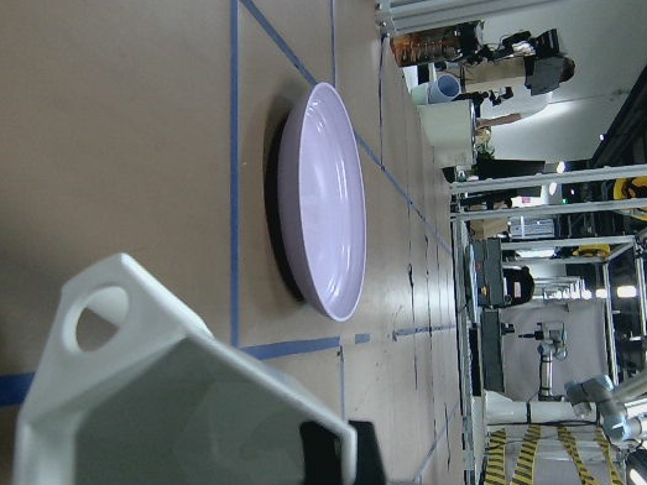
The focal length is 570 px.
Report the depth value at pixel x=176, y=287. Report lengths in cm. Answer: 28.4 centimeters
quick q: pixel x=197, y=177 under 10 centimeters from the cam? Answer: No
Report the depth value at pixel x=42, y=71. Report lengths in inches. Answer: 8.1 inches
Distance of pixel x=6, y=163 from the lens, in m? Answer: 0.187 meters
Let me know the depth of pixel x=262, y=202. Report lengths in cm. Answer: 39.8 centimeters
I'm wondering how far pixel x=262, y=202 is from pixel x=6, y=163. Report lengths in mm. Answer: 220 millimeters
